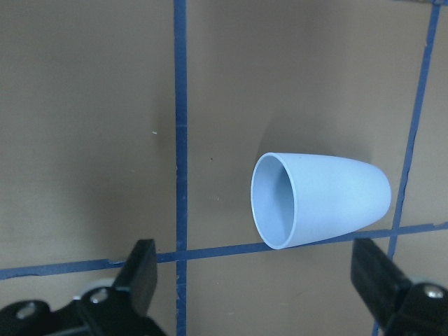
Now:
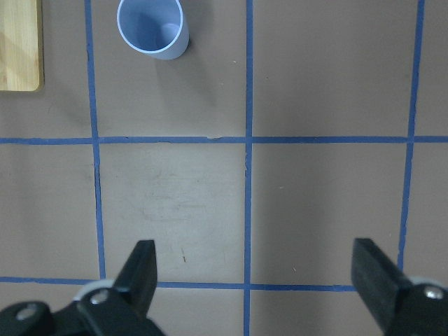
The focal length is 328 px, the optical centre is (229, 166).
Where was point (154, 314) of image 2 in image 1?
out of view
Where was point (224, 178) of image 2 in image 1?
hidden
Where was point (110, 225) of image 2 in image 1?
out of view
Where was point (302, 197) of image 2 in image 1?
[260, 321]
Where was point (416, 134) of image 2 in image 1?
[402, 224]
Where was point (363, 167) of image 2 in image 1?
[339, 272]
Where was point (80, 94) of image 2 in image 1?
out of view
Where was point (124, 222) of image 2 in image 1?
out of view
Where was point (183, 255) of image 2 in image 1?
out of view
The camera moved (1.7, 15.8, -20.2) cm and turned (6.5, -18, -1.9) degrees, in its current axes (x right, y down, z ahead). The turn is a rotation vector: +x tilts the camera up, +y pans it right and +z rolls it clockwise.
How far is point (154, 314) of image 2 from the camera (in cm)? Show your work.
In image 1: out of view, so can't triangulate
Depth ~ 54.5 cm
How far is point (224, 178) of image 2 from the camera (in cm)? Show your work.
In image 1: hidden, so can't triangulate
Depth ~ 50.5 cm
